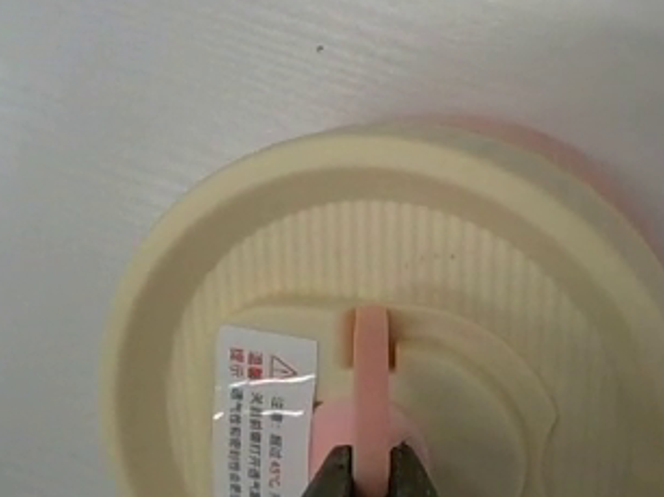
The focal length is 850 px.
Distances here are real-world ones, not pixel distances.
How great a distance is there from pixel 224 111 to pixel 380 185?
0.09 metres

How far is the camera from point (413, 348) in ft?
0.48

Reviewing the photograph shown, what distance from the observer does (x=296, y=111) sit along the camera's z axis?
214 millimetres

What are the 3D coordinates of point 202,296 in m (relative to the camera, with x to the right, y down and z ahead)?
(-0.024, 0.009, 0.159)

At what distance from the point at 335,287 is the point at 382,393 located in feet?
0.07

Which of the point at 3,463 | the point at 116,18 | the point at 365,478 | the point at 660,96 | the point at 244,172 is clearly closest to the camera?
the point at 365,478

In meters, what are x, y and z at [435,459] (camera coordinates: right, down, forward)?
(0.018, 0.037, 0.147)

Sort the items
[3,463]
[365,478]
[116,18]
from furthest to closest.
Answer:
1. [3,463]
2. [116,18]
3. [365,478]

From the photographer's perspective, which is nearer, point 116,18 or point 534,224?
point 534,224

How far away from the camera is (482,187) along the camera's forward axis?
0.14m

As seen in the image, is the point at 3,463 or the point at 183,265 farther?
the point at 3,463

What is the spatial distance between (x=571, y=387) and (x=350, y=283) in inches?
1.67

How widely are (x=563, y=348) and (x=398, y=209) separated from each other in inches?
1.43

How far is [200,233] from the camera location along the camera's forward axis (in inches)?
6.02

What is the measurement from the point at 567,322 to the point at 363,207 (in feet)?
0.13

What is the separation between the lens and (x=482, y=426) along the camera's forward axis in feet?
0.47

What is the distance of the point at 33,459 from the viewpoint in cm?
27.0

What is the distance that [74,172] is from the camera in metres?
0.24

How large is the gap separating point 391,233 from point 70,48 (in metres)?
0.12

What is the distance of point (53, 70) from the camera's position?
9.16 inches

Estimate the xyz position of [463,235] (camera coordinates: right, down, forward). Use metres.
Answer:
(0.022, -0.002, 0.142)

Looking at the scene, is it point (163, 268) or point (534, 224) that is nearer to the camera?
point (534, 224)

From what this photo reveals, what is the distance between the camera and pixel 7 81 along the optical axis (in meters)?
0.24
